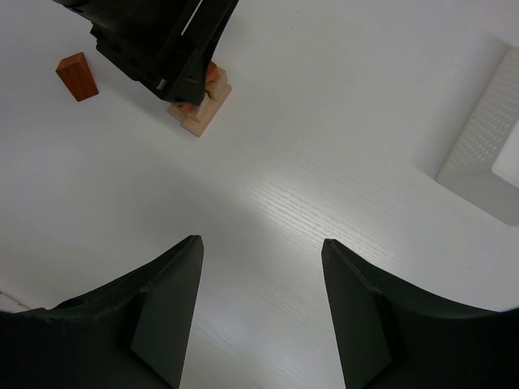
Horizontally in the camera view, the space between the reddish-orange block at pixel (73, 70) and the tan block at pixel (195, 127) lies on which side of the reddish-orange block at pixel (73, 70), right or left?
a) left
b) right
b)
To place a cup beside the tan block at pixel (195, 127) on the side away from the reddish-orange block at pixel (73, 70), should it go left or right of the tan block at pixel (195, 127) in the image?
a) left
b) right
b)
